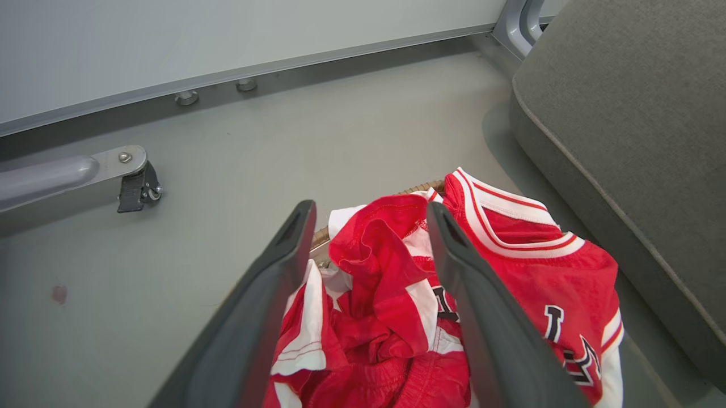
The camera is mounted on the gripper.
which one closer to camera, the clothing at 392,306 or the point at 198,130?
The clothing at 392,306.
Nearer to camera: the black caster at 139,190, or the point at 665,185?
The point at 665,185.
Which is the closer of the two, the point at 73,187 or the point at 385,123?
The point at 73,187.
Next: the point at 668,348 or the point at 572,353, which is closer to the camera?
The point at 572,353.
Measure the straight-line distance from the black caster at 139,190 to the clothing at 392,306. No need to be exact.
Roughly 34 centimetres.
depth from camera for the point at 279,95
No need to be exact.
Roughly 52 centimetres.
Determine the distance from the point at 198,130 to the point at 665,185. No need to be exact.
Roughly 64 centimetres.
